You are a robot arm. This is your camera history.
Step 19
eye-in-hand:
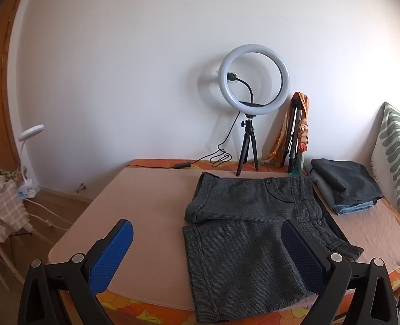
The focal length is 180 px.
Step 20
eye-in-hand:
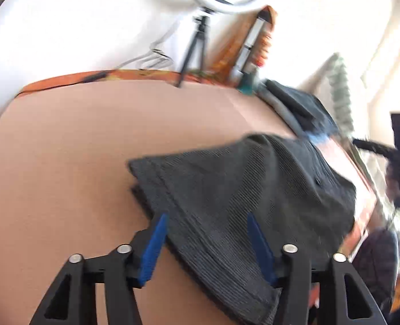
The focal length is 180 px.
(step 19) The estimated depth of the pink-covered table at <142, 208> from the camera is 470 millimeters.
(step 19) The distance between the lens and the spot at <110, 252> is 77 millimeters.
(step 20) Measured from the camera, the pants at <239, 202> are 200 millimeters away.
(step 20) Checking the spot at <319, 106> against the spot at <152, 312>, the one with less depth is the spot at <152, 312>.
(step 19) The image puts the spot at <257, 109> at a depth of 565 millimeters.
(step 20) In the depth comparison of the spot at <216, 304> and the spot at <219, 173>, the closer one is the spot at <216, 304>.
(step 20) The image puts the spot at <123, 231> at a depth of 156 millimeters.
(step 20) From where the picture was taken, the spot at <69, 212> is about 144 millimeters away.
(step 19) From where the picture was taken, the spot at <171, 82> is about 651 millimeters away.
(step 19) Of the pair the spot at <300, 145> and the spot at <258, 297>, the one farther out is the spot at <300, 145>.
